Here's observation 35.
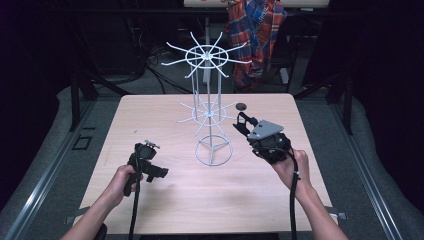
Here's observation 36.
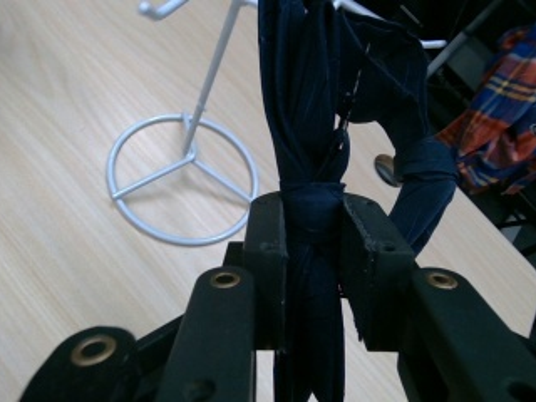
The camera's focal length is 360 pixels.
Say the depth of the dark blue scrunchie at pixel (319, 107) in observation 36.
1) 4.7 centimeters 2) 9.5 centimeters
2) 9.5 centimeters
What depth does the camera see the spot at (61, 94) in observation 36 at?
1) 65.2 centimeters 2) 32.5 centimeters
2) 32.5 centimeters
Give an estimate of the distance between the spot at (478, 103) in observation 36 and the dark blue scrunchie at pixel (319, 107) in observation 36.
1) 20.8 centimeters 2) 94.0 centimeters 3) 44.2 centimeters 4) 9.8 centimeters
2) 94.0 centimeters
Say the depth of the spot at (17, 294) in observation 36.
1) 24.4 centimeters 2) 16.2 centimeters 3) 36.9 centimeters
1) 24.4 centimeters
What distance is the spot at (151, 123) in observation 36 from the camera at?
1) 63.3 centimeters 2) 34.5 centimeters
2) 34.5 centimeters
